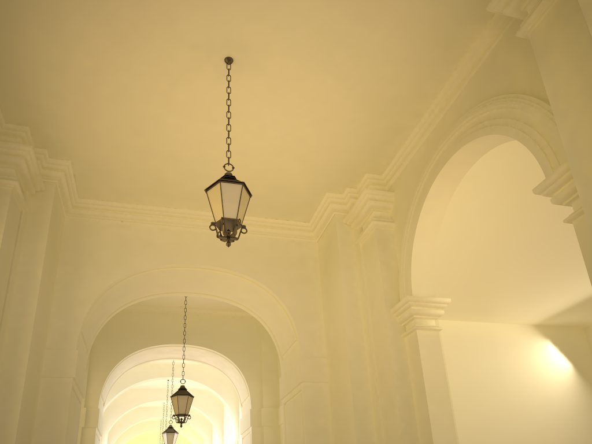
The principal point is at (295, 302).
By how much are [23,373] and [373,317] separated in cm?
493

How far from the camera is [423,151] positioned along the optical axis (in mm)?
7274

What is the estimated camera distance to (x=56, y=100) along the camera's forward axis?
6526 millimetres

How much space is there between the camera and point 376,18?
223 inches

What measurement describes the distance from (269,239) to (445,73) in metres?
4.22

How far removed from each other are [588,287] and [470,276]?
3.63 meters

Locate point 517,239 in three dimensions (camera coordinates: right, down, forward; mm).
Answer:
(4732, -1360, 10806)

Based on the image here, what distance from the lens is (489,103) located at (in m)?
5.72

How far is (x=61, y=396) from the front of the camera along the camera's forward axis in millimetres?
7446

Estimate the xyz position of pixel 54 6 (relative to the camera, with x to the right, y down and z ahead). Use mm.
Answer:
(-2549, -3126, 5335)

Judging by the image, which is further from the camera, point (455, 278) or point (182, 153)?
point (455, 278)

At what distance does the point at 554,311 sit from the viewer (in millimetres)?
15081

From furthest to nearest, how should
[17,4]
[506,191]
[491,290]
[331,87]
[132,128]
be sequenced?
[491,290] → [506,191] → [132,128] → [331,87] → [17,4]

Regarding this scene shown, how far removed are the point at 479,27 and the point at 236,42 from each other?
2805 mm

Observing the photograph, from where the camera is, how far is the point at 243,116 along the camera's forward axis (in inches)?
274

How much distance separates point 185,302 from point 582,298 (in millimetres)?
10921

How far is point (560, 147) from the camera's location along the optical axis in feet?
15.3

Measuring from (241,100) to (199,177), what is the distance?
181 cm

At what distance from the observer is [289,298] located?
9093 mm

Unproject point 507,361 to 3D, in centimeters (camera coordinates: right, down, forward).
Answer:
(644, 177, 1538)

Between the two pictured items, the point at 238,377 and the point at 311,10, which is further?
the point at 238,377

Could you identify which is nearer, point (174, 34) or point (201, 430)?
point (174, 34)

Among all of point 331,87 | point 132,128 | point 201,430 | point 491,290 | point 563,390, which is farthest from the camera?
point 201,430
